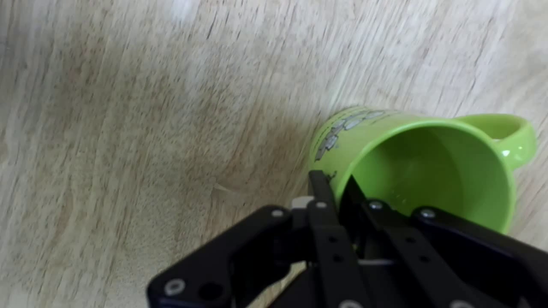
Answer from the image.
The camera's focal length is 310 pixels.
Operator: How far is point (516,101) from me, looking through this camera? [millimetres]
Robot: 229 mm
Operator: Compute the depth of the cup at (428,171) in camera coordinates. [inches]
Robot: 8.2 in
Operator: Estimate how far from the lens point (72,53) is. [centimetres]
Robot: 21.4 cm
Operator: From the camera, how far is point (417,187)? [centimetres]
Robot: 21.8 cm
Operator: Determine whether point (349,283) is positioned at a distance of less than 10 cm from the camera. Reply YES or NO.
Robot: YES
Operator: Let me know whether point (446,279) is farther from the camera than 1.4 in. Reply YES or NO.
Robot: YES
